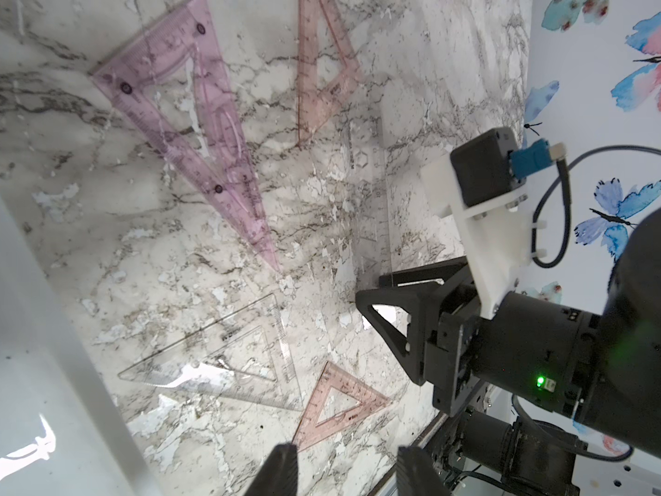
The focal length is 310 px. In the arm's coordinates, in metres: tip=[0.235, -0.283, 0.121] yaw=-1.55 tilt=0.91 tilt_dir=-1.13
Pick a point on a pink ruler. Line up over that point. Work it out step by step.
Pink ruler: at (180, 39)
Going straight down, the gripper lands at: (191, 367)
Gap right in the image ≈ 0.003 m
Gap up in the image ≈ 0.148 m
Image right, in the arm's axes = (cos(yaw), sin(yaw)) = (cos(-1.55), sin(-1.55)) = (0.021, -1.000)
Image up, in the arm's axes = (-sin(yaw), cos(yaw)) = (1.000, 0.021)
Move = gap right · image right + gap up · image up = 0.003 · (0.021, -1.000) + 0.148 · (1.000, 0.021) = (0.148, 0.000) m
Target = tip + move = (0.235, -0.283) + (0.148, 0.000) = (0.383, -0.283) m
Length of the move = √(0.148² + 0.000²) = 0.148 m
Already lined up (within 0.02 m)? 0.148 ≥ 0.02, so no
